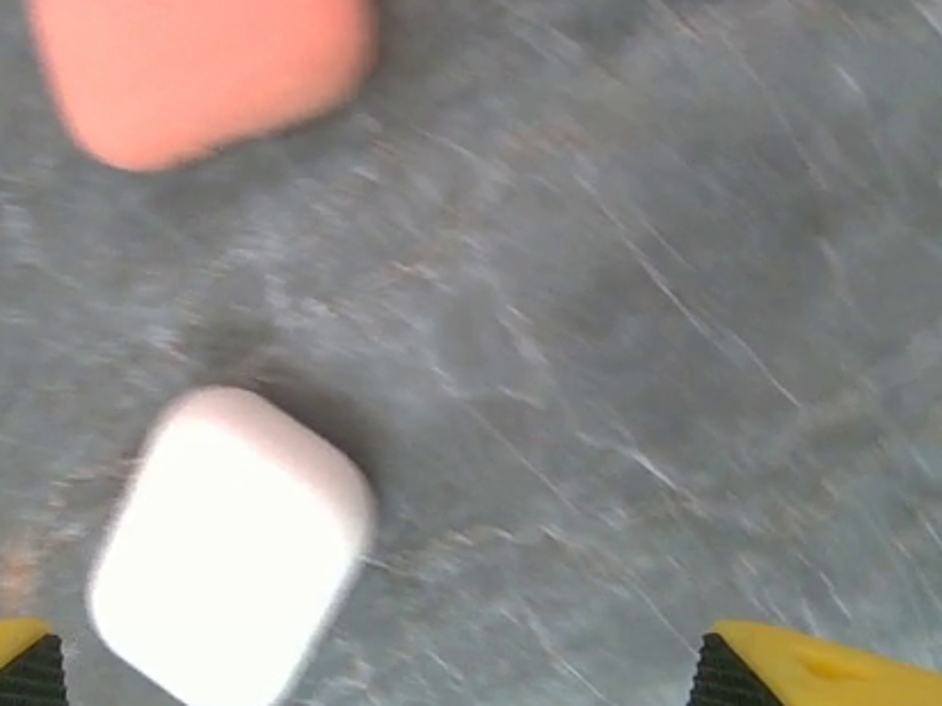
how much further does the gripper need to advance to be level with the white case at (234,551)
[mm] -> 58
Could you work out how far sideways the hand has to go to line up with the white case at (234,551)? [mm] -> 26 left
